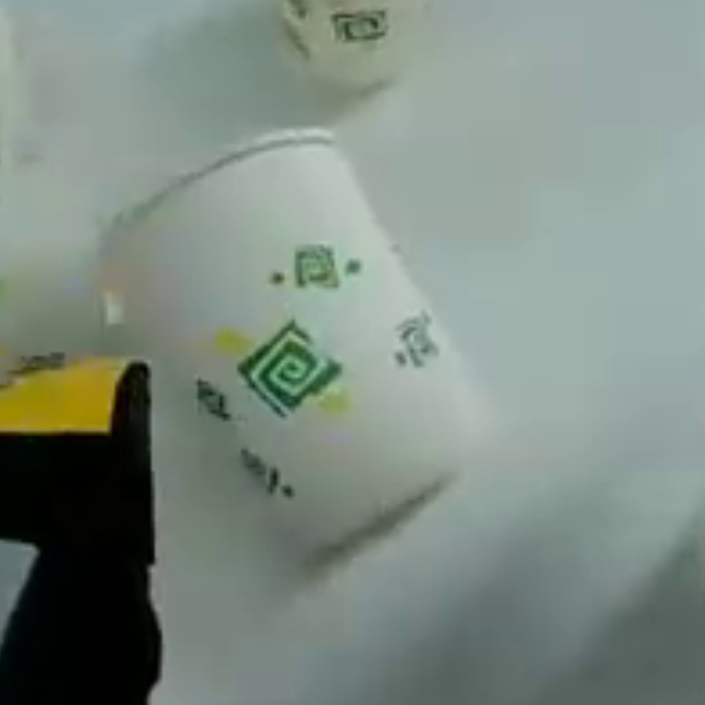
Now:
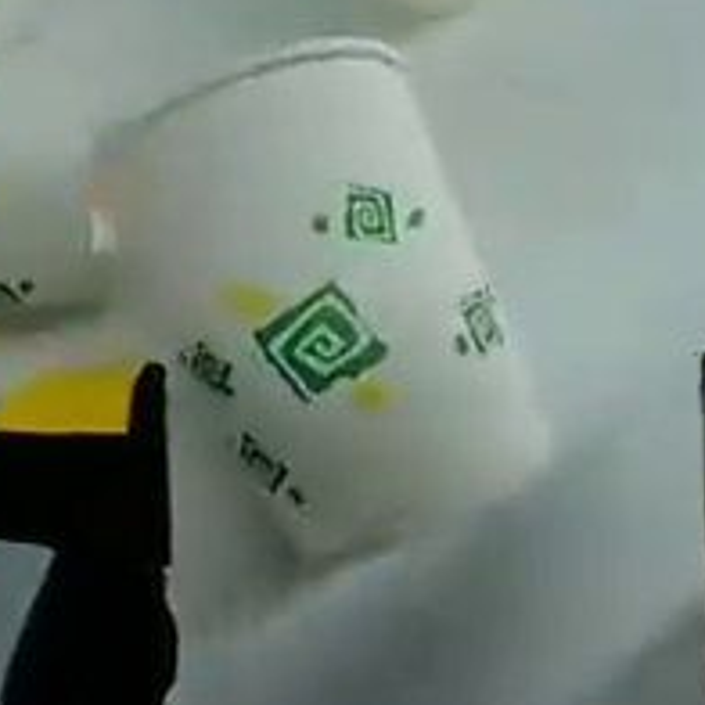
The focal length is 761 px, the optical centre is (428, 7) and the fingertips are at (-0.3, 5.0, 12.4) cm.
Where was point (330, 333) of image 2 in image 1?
[295, 361]
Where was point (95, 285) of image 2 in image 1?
[111, 349]
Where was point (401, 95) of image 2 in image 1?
[337, 167]
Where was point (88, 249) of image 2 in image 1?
[103, 323]
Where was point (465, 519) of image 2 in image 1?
[443, 508]
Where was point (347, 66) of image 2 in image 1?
[289, 152]
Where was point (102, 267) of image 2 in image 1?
[115, 335]
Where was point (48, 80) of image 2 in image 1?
[55, 189]
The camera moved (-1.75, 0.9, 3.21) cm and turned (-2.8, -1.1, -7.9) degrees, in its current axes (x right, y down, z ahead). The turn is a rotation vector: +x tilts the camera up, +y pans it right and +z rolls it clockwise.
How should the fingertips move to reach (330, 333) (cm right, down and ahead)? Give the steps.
In image 1: (295, 361)
Lens distortion: too large to triangulate
Depth ≈ 11.2 cm
Right of the camera ≈ -1.6 cm
Down from the camera ≈ 5.2 cm
Offset = (right, down, depth) − fingertips = (-1.6, 5.2, 11.2) − (-0.3, 5.0, 12.4) = (-1.3, 0.2, -1.2) cm
Would the fingertips close on that exact spot? yes
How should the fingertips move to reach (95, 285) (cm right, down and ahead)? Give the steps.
In image 1: (111, 349)
Lens distortion: too large to triangulate
Depth ≈ 13.7 cm
Right of the camera ≈ -6.8 cm
Down from the camera ≈ 5.7 cm
Offset = (right, down, depth) − fingertips = (-6.8, 5.7, 13.7) − (-0.3, 5.0, 12.4) = (-6.5, 0.7, 1.3) cm
Would the fingertips close on that exact spot? no
